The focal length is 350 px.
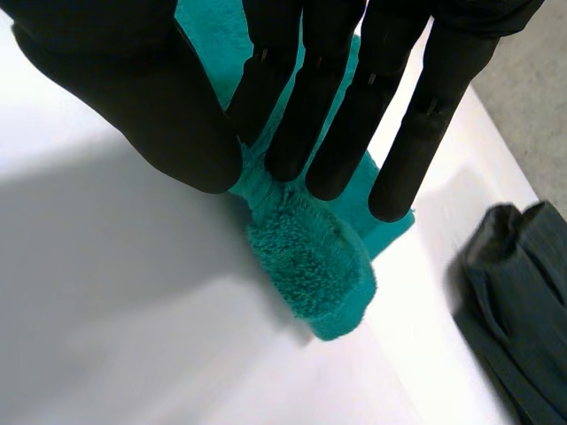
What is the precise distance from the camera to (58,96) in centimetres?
15.2

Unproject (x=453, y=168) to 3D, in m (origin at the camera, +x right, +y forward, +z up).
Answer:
(0.199, 0.401, 0.047)

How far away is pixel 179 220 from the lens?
6.39 inches

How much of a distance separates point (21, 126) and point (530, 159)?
0.705 metres

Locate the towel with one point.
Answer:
[310,266]

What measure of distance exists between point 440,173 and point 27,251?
1.203 feet

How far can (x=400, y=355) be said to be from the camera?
0.222 m

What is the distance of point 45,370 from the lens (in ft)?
0.371

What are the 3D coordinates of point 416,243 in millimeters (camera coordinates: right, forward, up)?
(113, 289, -28)

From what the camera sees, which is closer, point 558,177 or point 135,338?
point 135,338

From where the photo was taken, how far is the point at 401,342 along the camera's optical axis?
22.8cm

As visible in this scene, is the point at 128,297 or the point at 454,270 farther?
the point at 454,270

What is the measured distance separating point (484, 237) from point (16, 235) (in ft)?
1.238

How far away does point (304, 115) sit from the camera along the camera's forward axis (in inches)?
5.06

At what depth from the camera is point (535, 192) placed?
60.6cm

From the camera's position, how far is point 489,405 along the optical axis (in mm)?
260

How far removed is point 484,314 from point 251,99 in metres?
0.242

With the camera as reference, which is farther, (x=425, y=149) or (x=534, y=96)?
(x=534, y=96)
